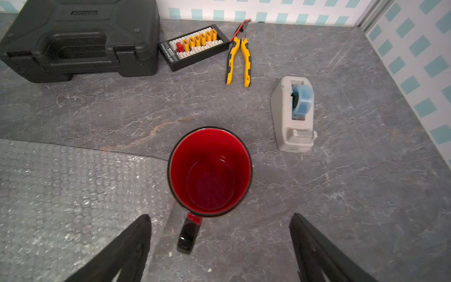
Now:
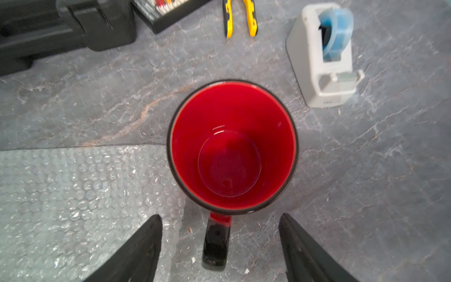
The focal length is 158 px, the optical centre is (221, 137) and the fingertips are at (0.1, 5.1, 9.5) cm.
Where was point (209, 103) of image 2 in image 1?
[202, 140]
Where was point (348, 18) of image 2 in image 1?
[310, 93]
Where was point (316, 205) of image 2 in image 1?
[271, 227]
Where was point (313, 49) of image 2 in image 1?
[285, 108]
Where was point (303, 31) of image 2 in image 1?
[280, 94]
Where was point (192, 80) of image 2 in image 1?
[194, 113]
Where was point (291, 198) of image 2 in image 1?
[253, 219]
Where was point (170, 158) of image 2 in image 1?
[168, 173]
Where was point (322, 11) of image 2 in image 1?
[294, 83]
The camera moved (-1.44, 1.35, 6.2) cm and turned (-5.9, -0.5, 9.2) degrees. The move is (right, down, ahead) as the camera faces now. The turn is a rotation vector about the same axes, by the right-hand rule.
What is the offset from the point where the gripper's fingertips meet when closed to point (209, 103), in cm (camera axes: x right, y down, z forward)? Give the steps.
Match in image 1: (202, 140)
Lens distortion: small, but non-square pixels can throw off triangulation
Depth ≈ 13.2 cm
Right of the camera ≈ -1.0 cm
Down from the camera ≈ -2.6 cm
Offset = (right, down, depth) - fingertips = (-1.0, -2.6, 13.2) - (0.1, 5.1, 9.5) = (-1.1, -7.7, 3.7) cm
Would closing now pinch that exact spot? no
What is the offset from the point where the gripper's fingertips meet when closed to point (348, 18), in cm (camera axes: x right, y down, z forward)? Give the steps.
Match in image 1: (310, 93)
Lens distortion: small, but non-square pixels can throw off triangulation
Depth ≈ 18.0 cm
Right of the camera ≈ 14.6 cm
Down from the camera ≈ -12.6 cm
Offset = (right, down, depth) - fingertips = (14.6, -12.6, 18.0) - (0.1, 5.1, 9.5) = (14.5, -17.7, 8.5) cm
Would closing now pinch that exact spot? no
